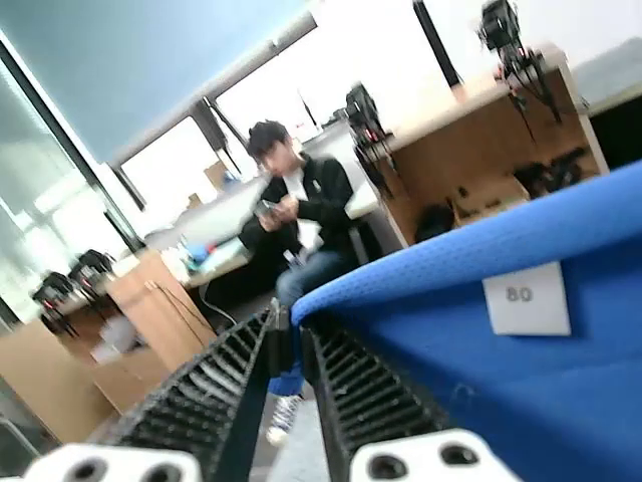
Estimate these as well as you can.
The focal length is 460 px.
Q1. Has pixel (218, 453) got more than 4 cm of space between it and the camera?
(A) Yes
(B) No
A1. A

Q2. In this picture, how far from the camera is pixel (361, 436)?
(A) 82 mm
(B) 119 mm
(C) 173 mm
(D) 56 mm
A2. A

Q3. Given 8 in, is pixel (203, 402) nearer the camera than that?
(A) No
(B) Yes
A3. B

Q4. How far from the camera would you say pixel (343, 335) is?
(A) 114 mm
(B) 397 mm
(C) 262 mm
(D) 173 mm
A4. A

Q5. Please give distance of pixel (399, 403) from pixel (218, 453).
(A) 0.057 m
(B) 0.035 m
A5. B

